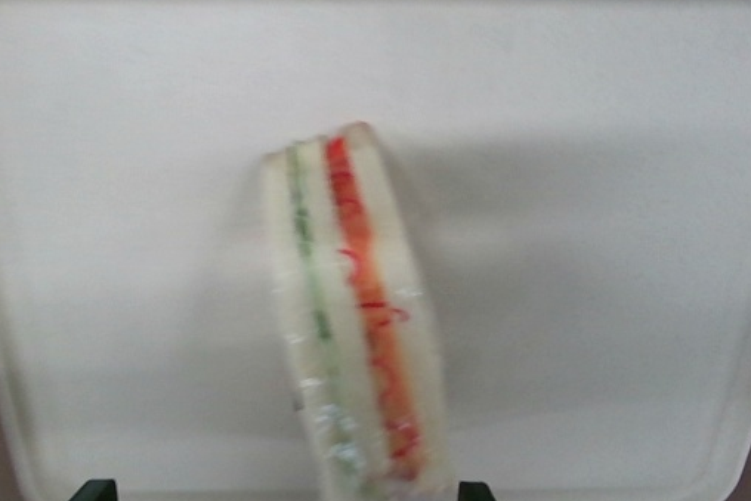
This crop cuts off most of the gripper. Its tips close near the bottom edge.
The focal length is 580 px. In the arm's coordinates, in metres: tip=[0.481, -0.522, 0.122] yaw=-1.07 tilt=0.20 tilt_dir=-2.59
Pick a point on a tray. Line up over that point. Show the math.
Tray: pixel (592, 133)
Spot straight below the gripper: (305, 322)
Gap right in the picture ≈ 0.125 m
Gap up in the picture ≈ 0.088 m
Picture right, in the arm's axes = (cos(yaw), sin(yaw)) = (cos(-1.07), sin(-1.07)) = (0.480, -0.877)
Picture up, in the arm's axes = (-sin(yaw), cos(yaw)) = (0.877, 0.480)
Move = gap right × picture right + gap up × picture up = 0.125 × (0.480, -0.877) + 0.088 × (0.877, 0.480) = (0.137, -0.067) m
Goal = tip + move = (0.481, -0.522) + (0.137, -0.067) = (0.618, -0.589) m
Length of the move = √(0.137² + (-0.067)²) = 0.153 m
Already lined up (within 0.02 m)? 0.153 ≥ 0.02, so no
